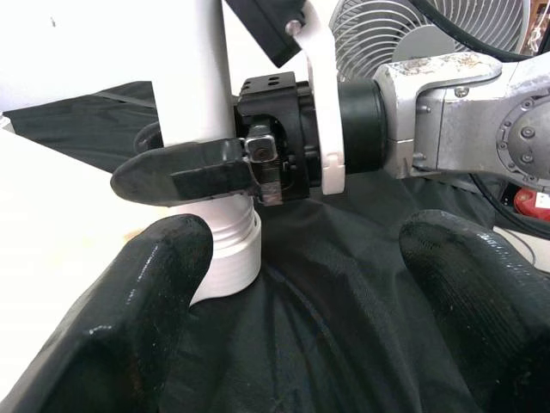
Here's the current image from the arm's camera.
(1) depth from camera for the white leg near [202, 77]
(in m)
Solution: Approx. 0.142m.
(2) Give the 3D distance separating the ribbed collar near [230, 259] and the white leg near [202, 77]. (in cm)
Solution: Approx. 9.8cm.
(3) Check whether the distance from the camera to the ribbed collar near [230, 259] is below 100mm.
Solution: No.
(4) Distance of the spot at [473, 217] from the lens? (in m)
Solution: Approx. 0.279m.
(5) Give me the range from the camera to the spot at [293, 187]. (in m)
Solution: Approx. 0.155m.
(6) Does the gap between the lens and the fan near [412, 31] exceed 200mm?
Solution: Yes.
